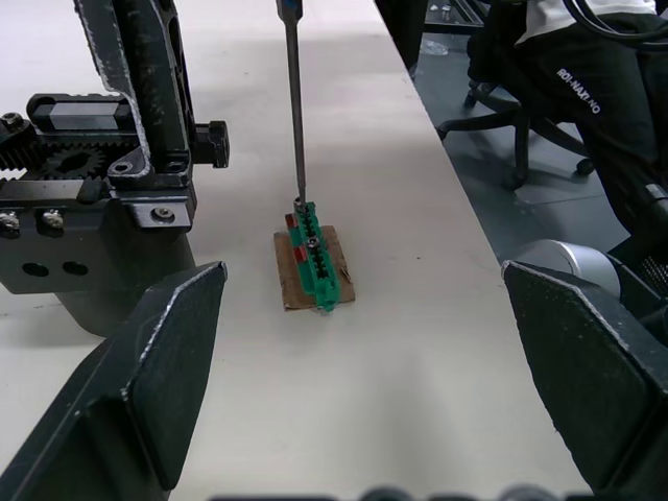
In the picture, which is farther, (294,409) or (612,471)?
(294,409)

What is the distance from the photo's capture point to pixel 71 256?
0.337ft

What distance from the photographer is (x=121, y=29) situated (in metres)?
0.09

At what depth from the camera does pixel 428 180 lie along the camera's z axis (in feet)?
0.69

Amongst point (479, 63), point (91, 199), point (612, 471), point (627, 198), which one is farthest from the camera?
point (479, 63)

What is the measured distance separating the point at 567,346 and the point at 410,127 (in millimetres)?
190

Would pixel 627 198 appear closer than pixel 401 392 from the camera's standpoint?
No

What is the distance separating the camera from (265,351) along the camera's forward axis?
145 mm

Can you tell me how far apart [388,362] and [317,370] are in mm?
25

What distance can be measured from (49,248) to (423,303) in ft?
0.41

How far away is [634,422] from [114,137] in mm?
142

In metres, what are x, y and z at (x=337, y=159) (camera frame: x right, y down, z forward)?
(0.003, -0.047, 0.219)

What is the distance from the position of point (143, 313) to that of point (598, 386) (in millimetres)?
77

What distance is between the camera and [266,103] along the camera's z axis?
0.828 ft

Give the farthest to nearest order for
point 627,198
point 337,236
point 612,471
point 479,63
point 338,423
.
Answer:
point 479,63 > point 627,198 > point 337,236 > point 338,423 > point 612,471

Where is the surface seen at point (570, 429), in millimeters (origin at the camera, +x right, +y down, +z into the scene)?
(45, 34, 76)

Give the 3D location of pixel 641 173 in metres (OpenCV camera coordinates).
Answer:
(0.634, -0.150, 0.826)

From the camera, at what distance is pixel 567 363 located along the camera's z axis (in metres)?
0.08

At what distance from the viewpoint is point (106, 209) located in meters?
0.10

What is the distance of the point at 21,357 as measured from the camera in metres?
0.14

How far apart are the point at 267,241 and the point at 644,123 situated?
1.00 metres

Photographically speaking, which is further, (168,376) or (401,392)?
(401,392)

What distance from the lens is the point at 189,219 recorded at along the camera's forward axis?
0.11m
